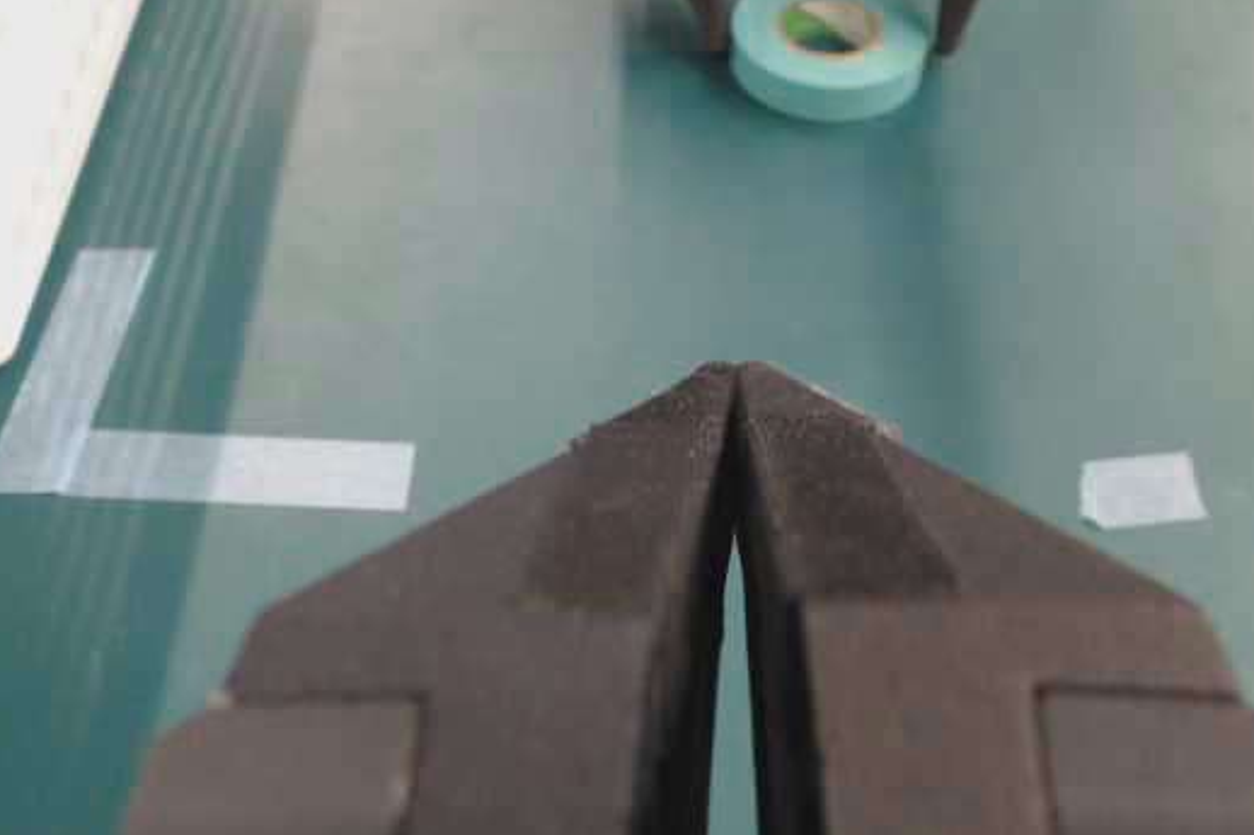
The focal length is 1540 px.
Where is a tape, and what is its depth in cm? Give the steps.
Pixel: (831, 47)
Endpoints: (734, 45), (928, 45)
Apparent size = 928 - 734 = 194 px
Physical size ≈ 5.5 cm
Distance = focal length × physical size / apparent size = 1540 × 5.5 / 194 = 43.7 cm
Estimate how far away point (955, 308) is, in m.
0.371
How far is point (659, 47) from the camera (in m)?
0.436
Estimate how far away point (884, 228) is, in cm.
38.9
